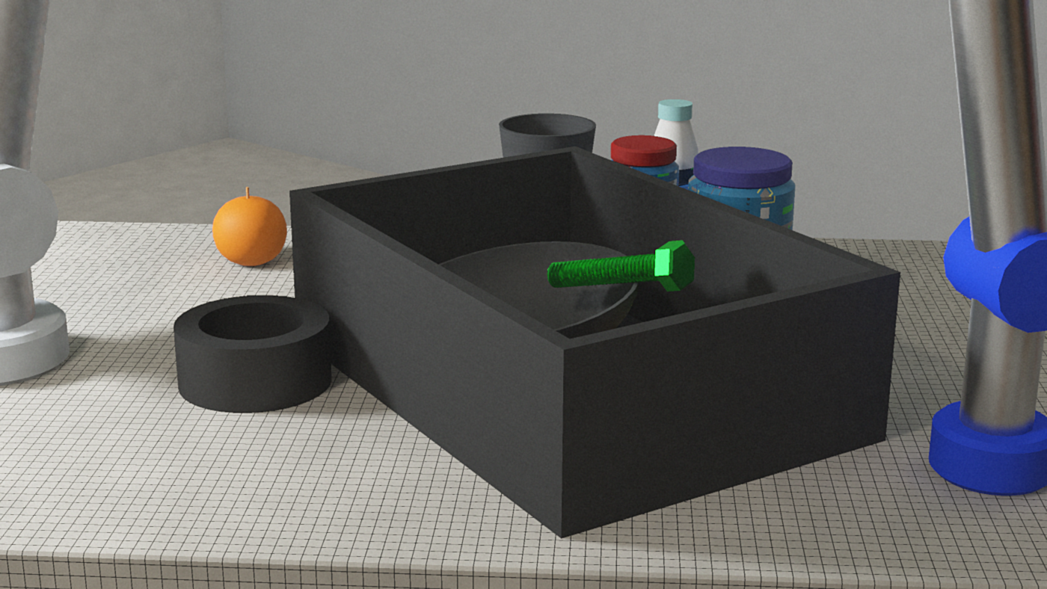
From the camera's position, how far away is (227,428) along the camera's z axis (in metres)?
1.067

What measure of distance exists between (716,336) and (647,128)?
3.174 meters

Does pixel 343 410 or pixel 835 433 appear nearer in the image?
pixel 835 433

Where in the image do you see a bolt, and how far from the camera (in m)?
(629, 269), 1.124 m

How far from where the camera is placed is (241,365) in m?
1.079

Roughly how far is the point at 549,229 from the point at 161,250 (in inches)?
14.73

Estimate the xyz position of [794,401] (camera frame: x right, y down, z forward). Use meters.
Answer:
(0.172, 0.068, 0.994)

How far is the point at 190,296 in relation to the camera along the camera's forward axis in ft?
4.318

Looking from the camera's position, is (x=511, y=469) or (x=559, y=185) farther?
(x=559, y=185)

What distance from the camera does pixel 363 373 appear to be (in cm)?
112.8

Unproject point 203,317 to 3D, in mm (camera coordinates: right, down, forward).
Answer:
(-232, 17, 1135)

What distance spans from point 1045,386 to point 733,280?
0.240 metres

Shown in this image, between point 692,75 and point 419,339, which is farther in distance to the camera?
point 692,75

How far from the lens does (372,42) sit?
15.225ft

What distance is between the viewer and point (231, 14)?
197.42 inches

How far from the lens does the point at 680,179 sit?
1.395m

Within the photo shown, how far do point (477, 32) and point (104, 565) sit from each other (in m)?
3.574

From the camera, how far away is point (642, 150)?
51.01 inches
